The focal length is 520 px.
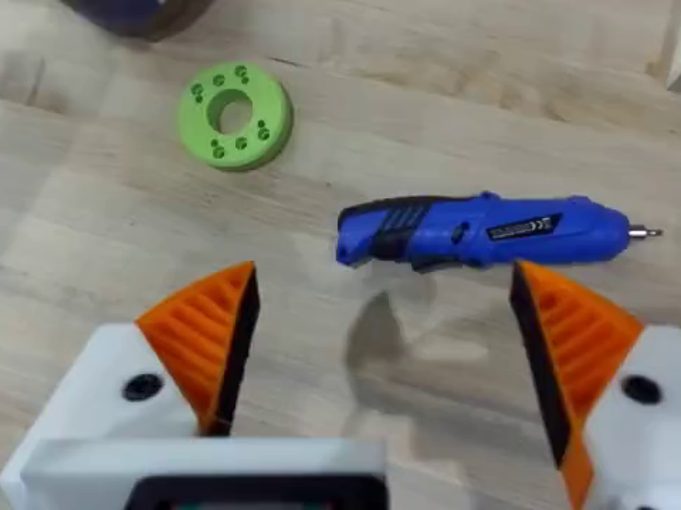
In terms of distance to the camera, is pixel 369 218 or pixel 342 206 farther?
pixel 342 206

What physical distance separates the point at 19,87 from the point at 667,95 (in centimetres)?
54.2

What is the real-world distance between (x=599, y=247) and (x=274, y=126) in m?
0.25

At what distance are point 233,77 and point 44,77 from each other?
18.4 centimetres

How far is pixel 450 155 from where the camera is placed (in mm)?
401

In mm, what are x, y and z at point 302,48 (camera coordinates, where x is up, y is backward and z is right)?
(173, -434, -31)

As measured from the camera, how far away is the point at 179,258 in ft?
1.41

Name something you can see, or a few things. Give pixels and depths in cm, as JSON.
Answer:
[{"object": "screwdriver", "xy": [485, 234], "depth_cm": 34.7}]

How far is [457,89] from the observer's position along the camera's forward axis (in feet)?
1.33

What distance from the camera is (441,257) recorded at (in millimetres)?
362

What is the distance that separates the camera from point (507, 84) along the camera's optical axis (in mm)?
400

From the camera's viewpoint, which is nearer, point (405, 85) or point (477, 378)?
point (477, 378)

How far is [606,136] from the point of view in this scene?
381 millimetres

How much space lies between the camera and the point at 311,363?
1.315 feet

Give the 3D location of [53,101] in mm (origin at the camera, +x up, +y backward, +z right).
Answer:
(135, -470, -250)

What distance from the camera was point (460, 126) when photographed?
0.40 m

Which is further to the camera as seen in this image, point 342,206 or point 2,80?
point 2,80

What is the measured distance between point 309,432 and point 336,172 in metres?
0.20
